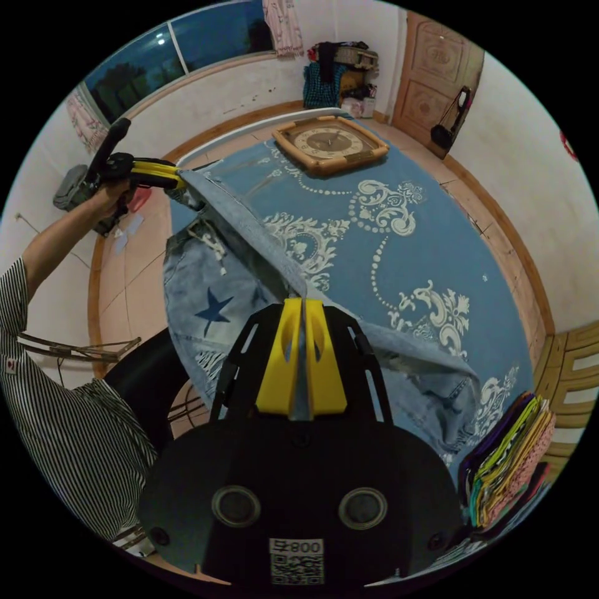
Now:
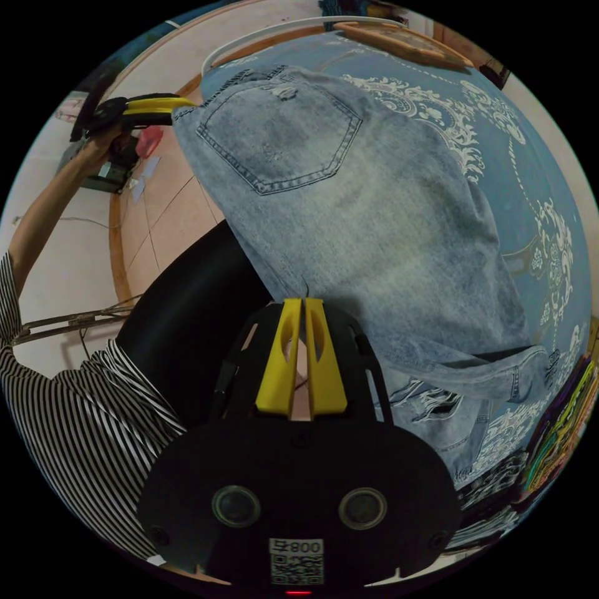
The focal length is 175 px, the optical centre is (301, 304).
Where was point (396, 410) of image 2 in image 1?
hidden
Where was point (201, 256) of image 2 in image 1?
[158, 346]
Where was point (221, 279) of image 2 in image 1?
[167, 360]
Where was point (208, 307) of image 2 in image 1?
[159, 374]
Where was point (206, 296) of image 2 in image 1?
[159, 368]
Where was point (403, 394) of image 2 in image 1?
hidden
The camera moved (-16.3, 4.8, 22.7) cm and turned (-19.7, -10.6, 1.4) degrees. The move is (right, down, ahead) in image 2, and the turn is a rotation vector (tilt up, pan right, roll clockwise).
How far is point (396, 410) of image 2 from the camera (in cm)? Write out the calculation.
Match in image 1: hidden, so can't triangulate
Estimated depth: about 21.1 cm
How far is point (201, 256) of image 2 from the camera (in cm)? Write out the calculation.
Match in image 1: (158, 346)
Lens distortion: too large to triangulate
Estimated depth: about 22.0 cm
